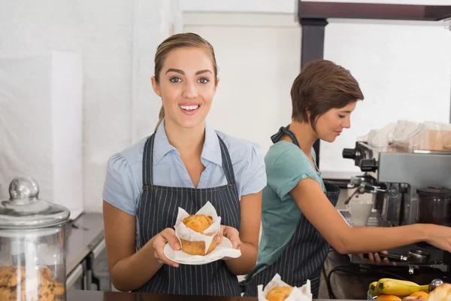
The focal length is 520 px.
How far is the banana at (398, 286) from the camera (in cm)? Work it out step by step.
Edges: (375, 285), (428, 290)
True size: about 15.3 cm
Apparent size = sqrt((428 - 375)^2 + (290 - 285)^2) = 53 px
Depth = focal length * true size / apparent size = 520 * 15.3 / 53 = 150.1 cm
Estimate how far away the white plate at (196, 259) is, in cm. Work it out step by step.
Edges: (166, 258), (238, 250)
True size: about 17.5 cm
Apparent size = sqrt((238 - 166)^2 + (258 - 250)^2) = 72 px
Depth = focal length * true size / apparent size = 520 * 17.5 / 72 = 126.4 cm
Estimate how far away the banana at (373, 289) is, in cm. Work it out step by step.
Edges: (373, 281), (374, 295)
True size: about 4.0 cm
Apparent size = sqrt((374 - 373)^2 + (295 - 281)^2) = 14 px
Depth = focal length * true size / apparent size = 520 * 4.0 / 14 = 148.6 cm
